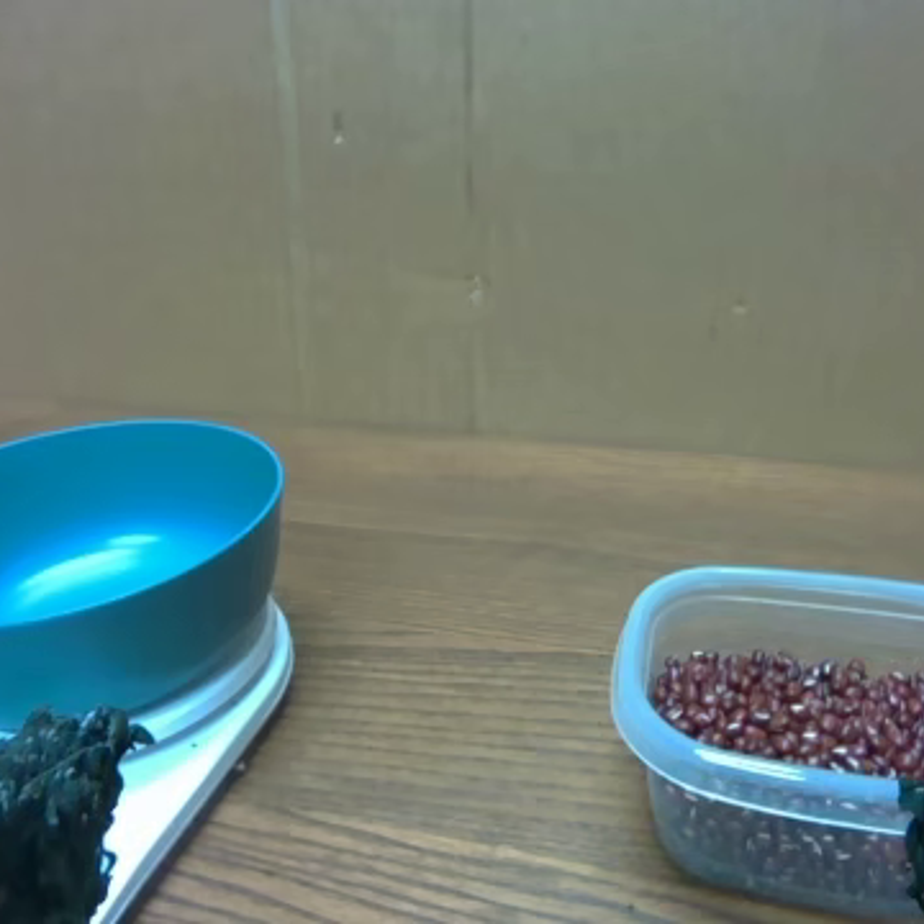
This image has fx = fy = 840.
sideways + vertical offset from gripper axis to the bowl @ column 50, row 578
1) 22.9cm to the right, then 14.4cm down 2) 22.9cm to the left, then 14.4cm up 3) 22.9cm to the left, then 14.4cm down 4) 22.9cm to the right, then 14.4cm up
3)

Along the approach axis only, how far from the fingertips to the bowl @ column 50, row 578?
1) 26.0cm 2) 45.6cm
1)

